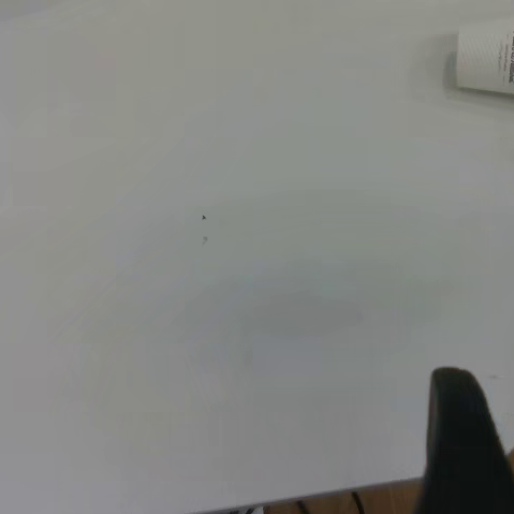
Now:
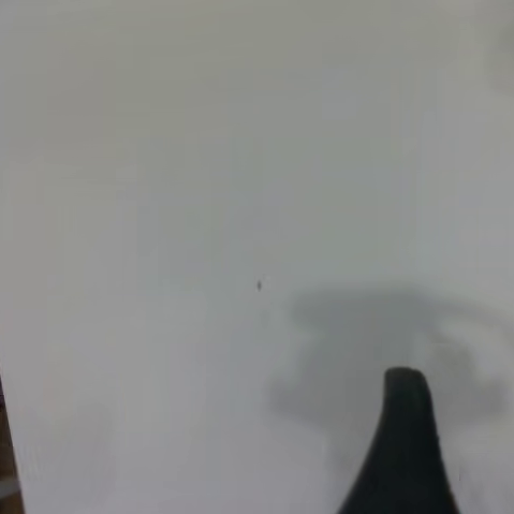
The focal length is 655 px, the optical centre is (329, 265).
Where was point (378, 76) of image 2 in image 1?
[320, 78]
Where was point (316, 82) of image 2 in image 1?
[270, 78]
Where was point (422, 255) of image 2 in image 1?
[344, 205]
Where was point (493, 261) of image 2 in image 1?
[403, 212]
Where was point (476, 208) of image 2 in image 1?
[392, 173]
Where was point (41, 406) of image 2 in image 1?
out of view
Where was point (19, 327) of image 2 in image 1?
out of view
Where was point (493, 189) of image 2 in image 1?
[406, 160]
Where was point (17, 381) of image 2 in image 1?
out of view
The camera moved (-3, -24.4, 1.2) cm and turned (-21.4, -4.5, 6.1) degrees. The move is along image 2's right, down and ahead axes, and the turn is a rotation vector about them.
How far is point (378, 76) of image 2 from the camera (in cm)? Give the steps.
Match in image 1: (320, 78)
Lens distortion: small
Without the rotation = (320, 78) rotated by (21.4, 4.5, -6.1) degrees = (337, -235)
Parallax in y = -235 - 76 = -311 px
Pixels from centre = -235 - 265 = -500 px
Depth = (focal length · move down - pixels from centre · move ahead) / parallax = (655 · (-24.4) - (-500) · 1.2) / (-311) = (-15982 - (-600)) / (-311) = -15382 / (-311) = 49.5 cm
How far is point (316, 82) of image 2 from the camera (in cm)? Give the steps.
Match in image 1: (270, 78)
Lens distortion: small
Without the rotation = (270, 78) rotated by (21.4, 4.5, -6.1) degrees = (277, -225)
Parallax in y = -225 - 82 = -307 px
Pixels from centre = -225 - 265 = -490 px
Depth = (focal length · move down - pixels from centre · move ahead) / parallax = (655 · (-24.4) - (-490) · 1.2) / (-307) = (-15982 - (-588)) / (-307) = -15394 / (-307) = 50.1 cm
